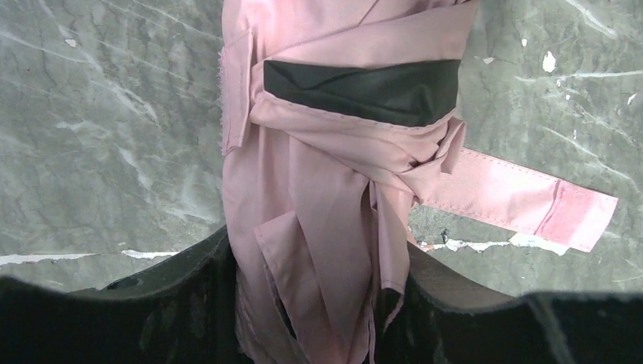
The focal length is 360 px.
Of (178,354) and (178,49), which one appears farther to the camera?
(178,49)

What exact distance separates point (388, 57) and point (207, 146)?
9.2 centimetres

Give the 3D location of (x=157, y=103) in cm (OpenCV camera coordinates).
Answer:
(-6.4, -3.1, 14.1)

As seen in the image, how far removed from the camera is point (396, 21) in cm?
7.6

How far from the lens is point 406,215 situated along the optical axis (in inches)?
3.71

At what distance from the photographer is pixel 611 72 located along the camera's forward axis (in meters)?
0.157

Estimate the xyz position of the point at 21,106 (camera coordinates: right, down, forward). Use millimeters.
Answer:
(-113, -29, 136)

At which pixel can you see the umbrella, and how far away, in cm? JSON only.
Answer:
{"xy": [327, 169], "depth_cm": 8.4}

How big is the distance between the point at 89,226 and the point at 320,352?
4.47 inches

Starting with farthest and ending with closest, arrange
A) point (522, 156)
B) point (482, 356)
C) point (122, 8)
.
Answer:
point (522, 156) → point (122, 8) → point (482, 356)

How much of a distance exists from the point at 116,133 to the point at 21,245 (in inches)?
2.40

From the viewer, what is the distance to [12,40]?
0.429ft

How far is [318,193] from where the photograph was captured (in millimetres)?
84

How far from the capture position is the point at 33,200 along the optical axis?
5.64 inches

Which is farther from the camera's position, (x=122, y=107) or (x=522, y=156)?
(x=522, y=156)

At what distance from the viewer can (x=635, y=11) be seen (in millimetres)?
153

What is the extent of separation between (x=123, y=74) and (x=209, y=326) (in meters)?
0.101

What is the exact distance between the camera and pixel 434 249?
0.547 ft
